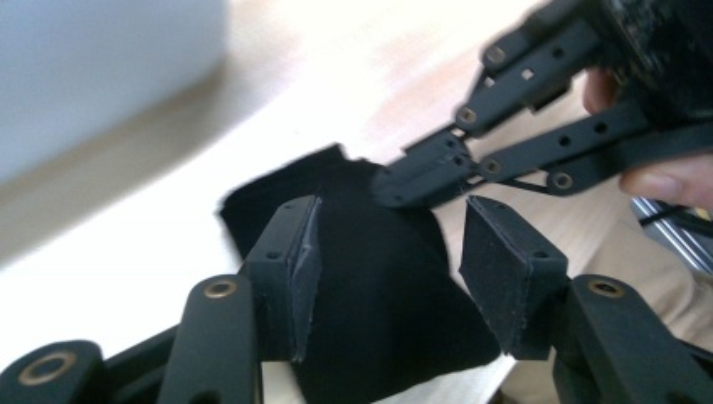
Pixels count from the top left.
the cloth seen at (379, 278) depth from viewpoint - 139 mm
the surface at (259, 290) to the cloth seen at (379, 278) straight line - 75 mm
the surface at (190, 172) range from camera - 154 mm
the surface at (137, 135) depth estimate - 152 mm
